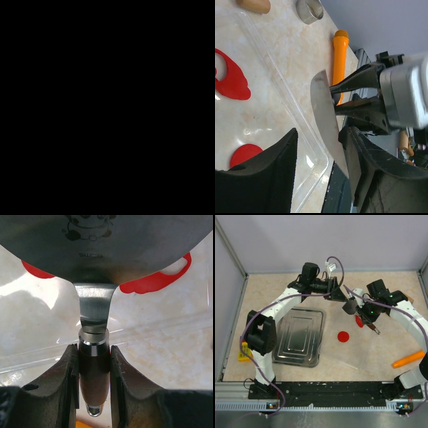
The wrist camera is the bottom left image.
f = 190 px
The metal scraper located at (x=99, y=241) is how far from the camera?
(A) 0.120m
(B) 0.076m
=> (B)
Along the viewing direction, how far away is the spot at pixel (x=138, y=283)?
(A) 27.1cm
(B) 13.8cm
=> (A)
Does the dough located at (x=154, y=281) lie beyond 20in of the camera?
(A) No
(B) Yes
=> (A)
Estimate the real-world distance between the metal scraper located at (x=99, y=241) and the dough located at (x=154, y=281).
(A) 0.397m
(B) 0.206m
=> (B)
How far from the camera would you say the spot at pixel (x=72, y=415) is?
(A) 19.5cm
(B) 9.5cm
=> (B)
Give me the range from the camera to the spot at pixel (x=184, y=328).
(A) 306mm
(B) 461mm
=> (A)
